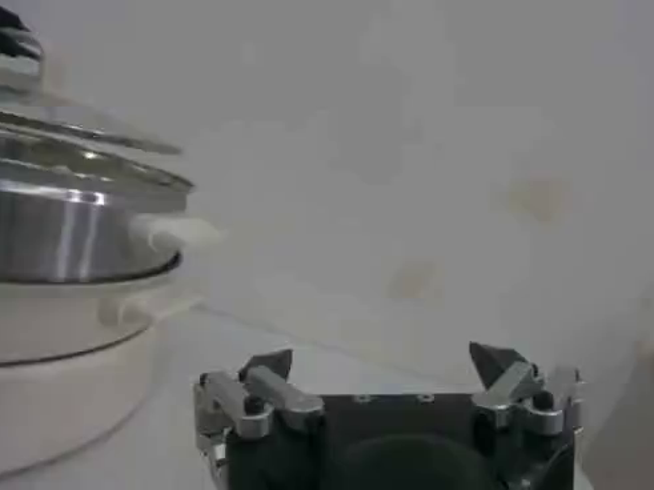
* **farther from lens, the spot at pixel [292, 312] or the steamer near [48, 220]:** spot at pixel [292, 312]
* **the steamer near [48, 220] → the spot at pixel [446, 149] length (cm):** 51.4
* **range to the spot at pixel [358, 292] (cm):** 68.0
* **the spot at pixel [577, 334] distance to camera (cm):** 64.1
* **range to the spot at pixel [393, 156] (cm):** 64.9
* **the spot at pixel [446, 149] range from camera (cm):** 63.6
* **the spot at pixel [557, 153] depth value (cm):** 61.3
